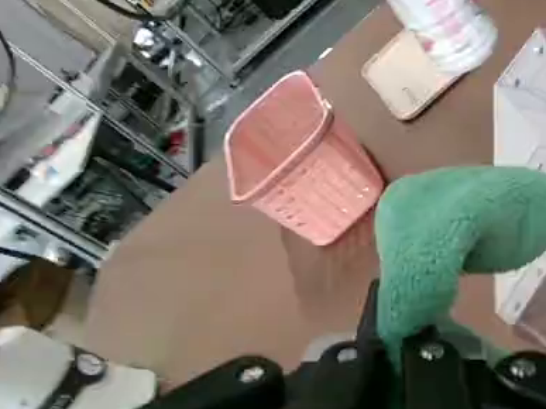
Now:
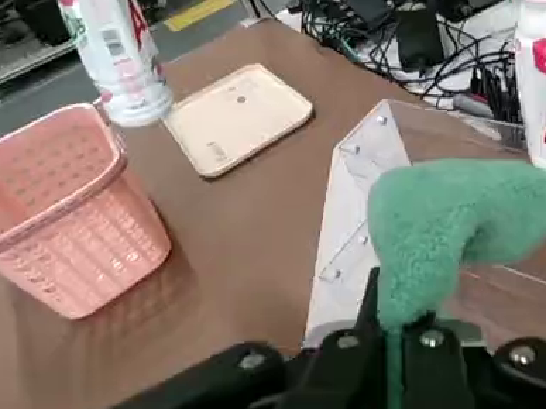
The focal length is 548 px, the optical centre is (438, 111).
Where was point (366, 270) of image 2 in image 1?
hidden
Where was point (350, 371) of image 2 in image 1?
on the gripper
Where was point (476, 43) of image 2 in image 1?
out of view
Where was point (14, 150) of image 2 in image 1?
[257, 116]
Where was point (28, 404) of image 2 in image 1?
[303, 308]
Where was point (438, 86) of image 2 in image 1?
out of view
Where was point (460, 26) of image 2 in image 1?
out of view
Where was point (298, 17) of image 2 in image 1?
out of view
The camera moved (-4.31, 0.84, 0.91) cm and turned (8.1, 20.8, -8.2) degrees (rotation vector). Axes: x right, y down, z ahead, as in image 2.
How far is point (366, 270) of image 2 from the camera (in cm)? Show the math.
Same point in image 1: hidden, so can't triangulate
Depth ≈ 55.1 cm
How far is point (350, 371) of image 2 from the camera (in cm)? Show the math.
Same point in image 1: it moves with the camera, so can't triangulate
Depth ≈ 10.2 cm
